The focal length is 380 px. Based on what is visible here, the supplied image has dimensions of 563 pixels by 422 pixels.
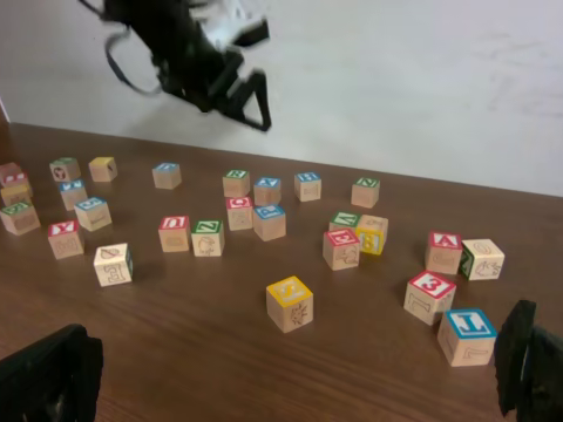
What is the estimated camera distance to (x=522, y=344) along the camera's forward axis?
8.3cm

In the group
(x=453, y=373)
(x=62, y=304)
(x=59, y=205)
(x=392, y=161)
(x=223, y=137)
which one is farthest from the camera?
(x=223, y=137)

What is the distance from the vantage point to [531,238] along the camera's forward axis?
17.54 inches

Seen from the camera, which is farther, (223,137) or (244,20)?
(223,137)

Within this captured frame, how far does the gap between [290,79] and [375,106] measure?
14.4 cm

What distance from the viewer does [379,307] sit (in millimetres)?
352

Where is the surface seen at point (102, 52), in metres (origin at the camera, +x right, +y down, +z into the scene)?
(-0.350, -0.312, 0.738)

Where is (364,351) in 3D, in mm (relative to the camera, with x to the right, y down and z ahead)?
(67, 114, 309)

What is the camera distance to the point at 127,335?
0.328 metres

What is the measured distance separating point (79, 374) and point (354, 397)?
235mm

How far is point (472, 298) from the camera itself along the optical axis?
0.360 metres

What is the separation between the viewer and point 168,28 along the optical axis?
1.193 feet

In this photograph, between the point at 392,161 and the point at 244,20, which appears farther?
the point at 392,161

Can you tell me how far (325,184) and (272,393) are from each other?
1.191ft

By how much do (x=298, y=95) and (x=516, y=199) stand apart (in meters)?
0.359

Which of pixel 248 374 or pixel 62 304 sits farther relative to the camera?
pixel 62 304

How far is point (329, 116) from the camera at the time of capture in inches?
24.31

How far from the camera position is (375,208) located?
1.706ft

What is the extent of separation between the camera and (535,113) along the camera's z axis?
1.650ft

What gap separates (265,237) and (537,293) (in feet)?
0.930

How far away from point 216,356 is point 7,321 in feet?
0.667

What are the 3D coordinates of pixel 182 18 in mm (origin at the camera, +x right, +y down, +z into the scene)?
(-97, -188, 368)

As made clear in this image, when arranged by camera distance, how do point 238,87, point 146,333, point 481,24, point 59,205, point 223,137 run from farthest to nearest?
point 223,137 → point 59,205 → point 481,24 → point 238,87 → point 146,333
